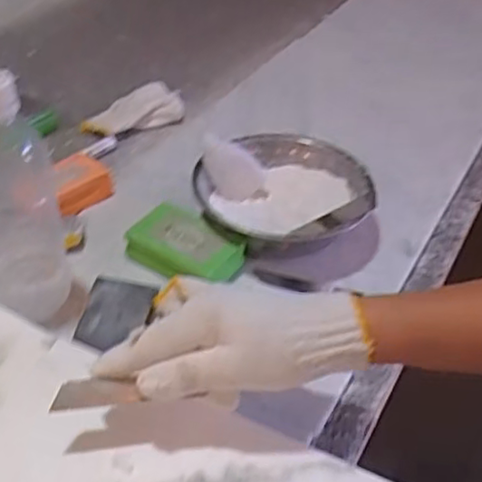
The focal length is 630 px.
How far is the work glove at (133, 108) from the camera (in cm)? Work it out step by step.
Edge pixels: (81, 125), (183, 102)
Physical span ≈ 13.1 cm
Apparent span = √((183 - 81)² + (125 - 102)²) = 105 px
Distance = focal length · physical span / apparent span = 630 · 13.1 / 105 = 78.6 cm
